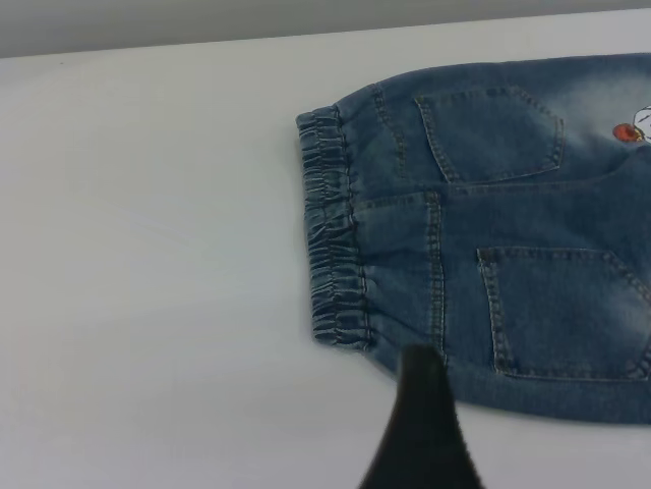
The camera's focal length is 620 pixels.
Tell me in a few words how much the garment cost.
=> Can't tell from the photo.
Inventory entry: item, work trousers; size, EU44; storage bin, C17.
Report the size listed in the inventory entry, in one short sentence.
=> The listed size is EU44.
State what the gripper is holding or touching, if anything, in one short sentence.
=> The gripper doesn't appear to be holding anything.
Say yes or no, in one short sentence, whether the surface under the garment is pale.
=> Yes, the surface under the garment is pale.
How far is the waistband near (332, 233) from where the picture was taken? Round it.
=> 52 centimetres
